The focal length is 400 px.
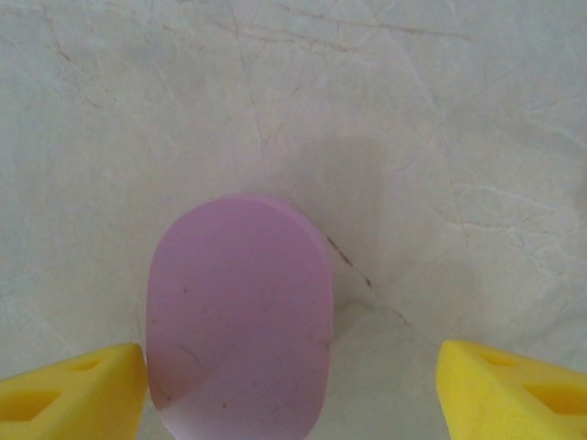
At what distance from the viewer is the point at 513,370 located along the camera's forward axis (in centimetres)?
7.5

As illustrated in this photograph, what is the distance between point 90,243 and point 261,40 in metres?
0.072

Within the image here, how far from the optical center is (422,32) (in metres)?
0.098

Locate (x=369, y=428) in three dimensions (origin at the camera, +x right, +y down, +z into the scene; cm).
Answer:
(2.1, 5.7, 10.9)

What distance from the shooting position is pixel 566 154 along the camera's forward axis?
0.098 meters

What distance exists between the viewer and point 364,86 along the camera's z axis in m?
0.100

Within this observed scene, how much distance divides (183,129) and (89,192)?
1.27 inches

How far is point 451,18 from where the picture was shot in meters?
0.097

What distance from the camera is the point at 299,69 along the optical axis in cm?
10.1

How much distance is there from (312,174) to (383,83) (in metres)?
0.029

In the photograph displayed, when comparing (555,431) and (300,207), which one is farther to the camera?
(300,207)

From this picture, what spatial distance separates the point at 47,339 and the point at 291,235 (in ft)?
0.279

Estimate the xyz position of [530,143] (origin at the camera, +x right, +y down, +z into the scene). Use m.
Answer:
(0.059, -0.019, 0.098)

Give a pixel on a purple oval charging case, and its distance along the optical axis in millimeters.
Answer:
(237, 323), 83 millimeters

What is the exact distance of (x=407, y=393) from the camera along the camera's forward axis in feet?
0.352

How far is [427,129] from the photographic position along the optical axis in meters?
0.100

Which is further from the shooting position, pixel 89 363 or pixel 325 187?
pixel 325 187

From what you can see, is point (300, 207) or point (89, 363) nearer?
point (89, 363)
